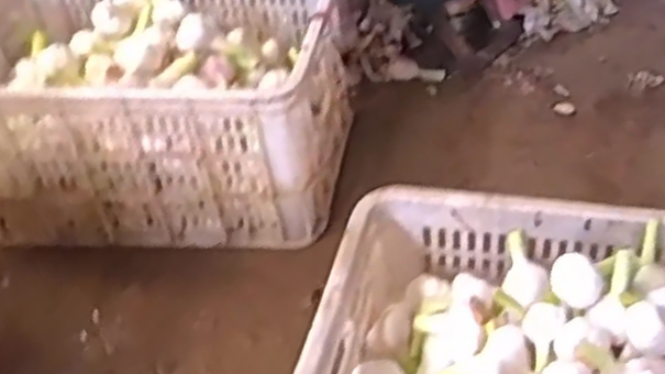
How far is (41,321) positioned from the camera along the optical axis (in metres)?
1.21

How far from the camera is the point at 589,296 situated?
0.72m

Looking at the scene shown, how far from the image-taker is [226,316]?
1.17 metres

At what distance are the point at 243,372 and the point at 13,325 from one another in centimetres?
35.4

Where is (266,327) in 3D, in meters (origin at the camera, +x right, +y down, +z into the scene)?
(-0.082, 0.189, 1.131)

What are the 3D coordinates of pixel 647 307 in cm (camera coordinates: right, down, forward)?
(29.1, 11.4, 68.5)

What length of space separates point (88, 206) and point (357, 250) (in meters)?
0.57

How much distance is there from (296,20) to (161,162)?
37.5cm

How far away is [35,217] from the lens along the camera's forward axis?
125.4 centimetres

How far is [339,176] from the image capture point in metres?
1.38

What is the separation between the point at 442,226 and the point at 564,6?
3.355 ft

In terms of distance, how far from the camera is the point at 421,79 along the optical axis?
5.107 ft

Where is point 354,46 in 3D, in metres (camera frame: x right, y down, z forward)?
(0.047, -0.291, 1.597)

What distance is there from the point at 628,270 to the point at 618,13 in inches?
44.99

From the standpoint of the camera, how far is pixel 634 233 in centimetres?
75.3

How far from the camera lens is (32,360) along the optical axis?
3.872 ft

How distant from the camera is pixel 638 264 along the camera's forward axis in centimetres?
72.0

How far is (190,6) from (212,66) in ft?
0.62
